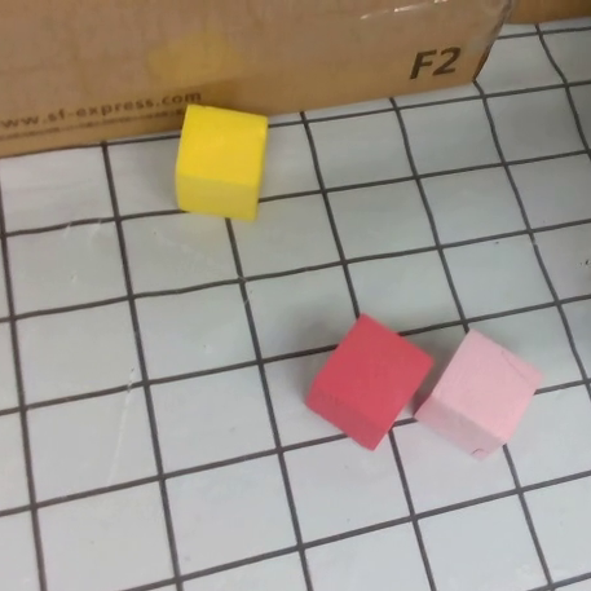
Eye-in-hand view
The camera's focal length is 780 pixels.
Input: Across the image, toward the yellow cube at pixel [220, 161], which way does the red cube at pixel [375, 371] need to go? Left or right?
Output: left
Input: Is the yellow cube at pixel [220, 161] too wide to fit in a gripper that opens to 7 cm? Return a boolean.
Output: false
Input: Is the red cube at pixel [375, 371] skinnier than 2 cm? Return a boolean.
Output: false
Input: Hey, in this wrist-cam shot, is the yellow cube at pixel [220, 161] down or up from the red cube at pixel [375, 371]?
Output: up
